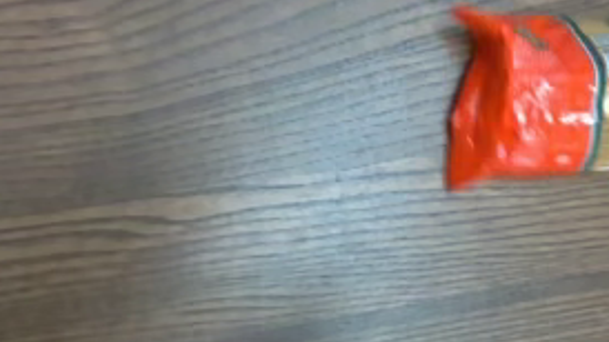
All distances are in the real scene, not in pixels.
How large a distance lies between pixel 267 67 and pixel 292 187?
6.0 cm

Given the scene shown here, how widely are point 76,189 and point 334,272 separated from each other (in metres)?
0.127

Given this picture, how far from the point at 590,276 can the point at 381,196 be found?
4.89 inches

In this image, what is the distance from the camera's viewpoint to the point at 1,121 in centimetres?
35.3

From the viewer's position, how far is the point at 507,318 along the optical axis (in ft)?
1.206

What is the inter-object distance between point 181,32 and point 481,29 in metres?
0.147

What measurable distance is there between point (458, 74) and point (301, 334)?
0.513 feet

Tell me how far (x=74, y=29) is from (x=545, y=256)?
259mm

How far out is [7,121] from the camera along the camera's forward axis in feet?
1.160

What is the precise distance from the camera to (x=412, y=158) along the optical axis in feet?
1.214

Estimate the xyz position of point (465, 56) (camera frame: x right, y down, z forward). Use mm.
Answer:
(85, -60, 378)

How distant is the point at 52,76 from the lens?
0.357m

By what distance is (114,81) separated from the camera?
0.360 metres

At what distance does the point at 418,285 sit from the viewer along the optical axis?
365 mm

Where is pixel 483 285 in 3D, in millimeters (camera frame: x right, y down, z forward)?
(94, 60, 368)

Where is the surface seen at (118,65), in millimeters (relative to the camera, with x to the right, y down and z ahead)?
(-85, -48, 361)

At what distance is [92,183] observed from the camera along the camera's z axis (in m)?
0.354

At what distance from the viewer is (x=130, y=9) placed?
14.31 inches
